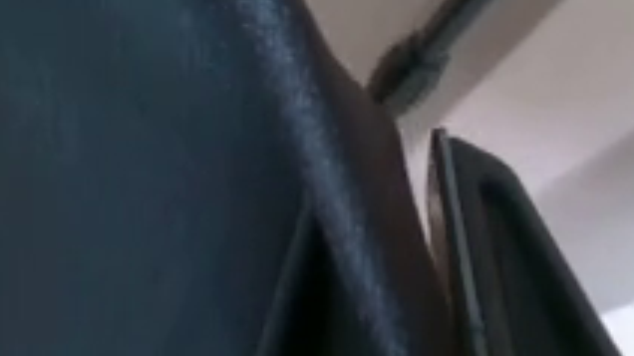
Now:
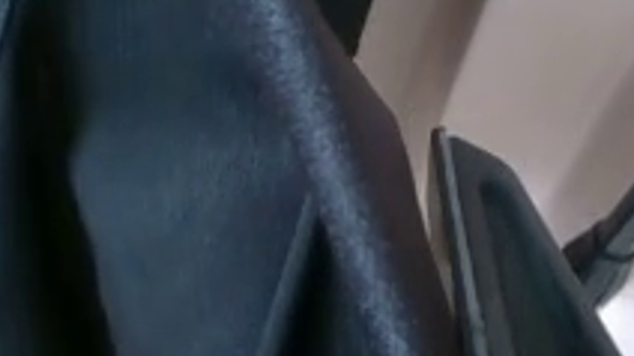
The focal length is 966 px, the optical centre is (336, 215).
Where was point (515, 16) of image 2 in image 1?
out of view
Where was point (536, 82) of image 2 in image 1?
out of view
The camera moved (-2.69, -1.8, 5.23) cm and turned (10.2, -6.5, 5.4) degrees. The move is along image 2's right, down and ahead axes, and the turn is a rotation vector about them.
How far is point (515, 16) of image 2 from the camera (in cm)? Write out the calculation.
Same point in image 1: out of view, so can't triangulate
Estimated depth ≈ 64.8 cm
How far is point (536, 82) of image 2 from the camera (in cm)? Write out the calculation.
Same point in image 1: out of view, so can't triangulate
Estimated depth ≈ 67.8 cm
